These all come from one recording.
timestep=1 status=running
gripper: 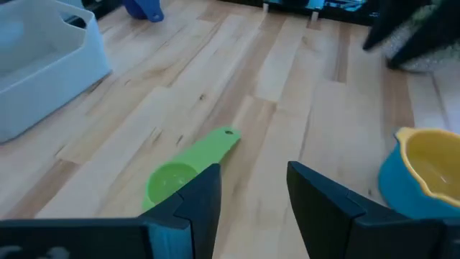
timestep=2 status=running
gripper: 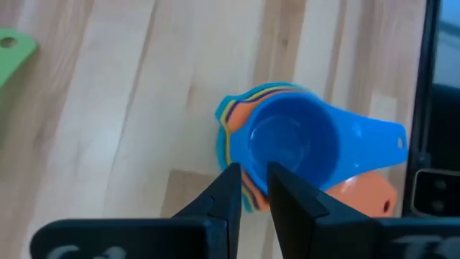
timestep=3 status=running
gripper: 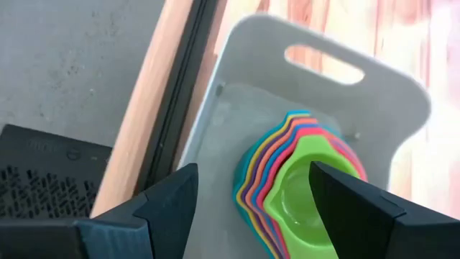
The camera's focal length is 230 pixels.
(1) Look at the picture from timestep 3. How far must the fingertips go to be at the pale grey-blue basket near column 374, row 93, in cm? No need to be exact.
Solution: ~12 cm
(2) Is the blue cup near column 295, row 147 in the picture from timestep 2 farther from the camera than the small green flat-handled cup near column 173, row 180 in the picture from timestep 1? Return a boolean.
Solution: false
